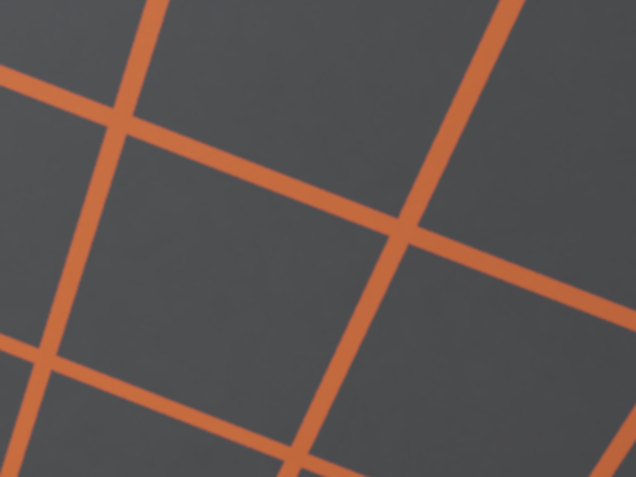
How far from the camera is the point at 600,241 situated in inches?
6.41

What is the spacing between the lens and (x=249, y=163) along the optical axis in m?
0.16

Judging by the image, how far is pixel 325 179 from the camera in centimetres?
16.3

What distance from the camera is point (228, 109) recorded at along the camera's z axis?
6.30 inches

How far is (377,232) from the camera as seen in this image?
165mm

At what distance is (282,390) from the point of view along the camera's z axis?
6.99 inches
